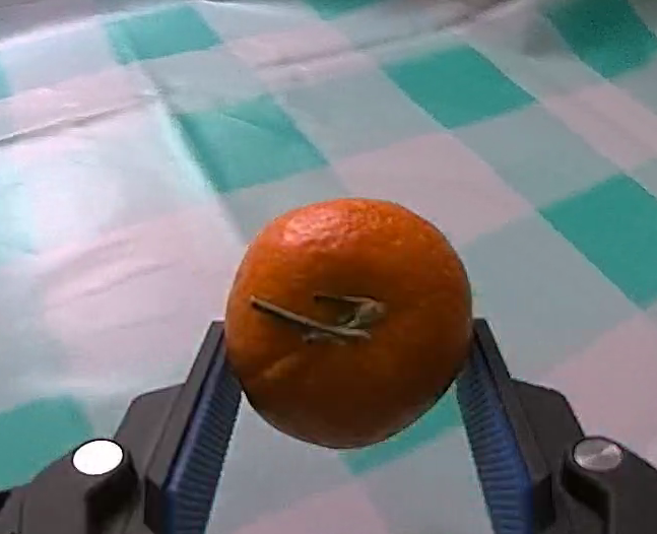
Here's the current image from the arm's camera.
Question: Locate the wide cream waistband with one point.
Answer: no wide cream waistband in this image

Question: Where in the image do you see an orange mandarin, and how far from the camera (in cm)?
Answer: <348, 318>, 10 centimeters

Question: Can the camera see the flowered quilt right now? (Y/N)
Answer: N

